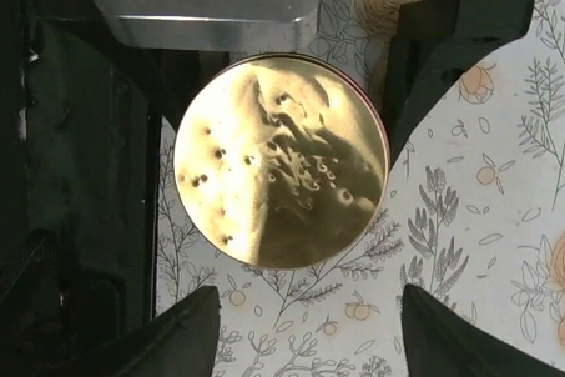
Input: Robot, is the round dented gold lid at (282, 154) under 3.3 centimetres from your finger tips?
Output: no
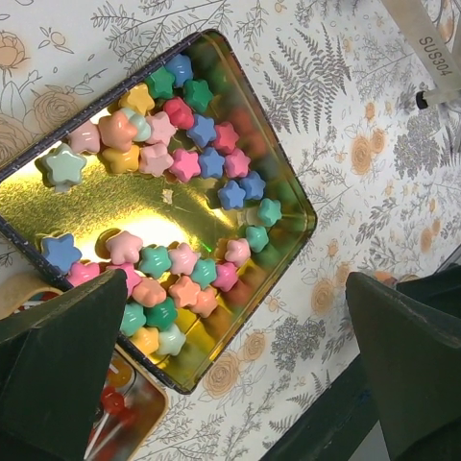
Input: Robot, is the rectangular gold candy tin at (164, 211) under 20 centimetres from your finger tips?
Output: yes
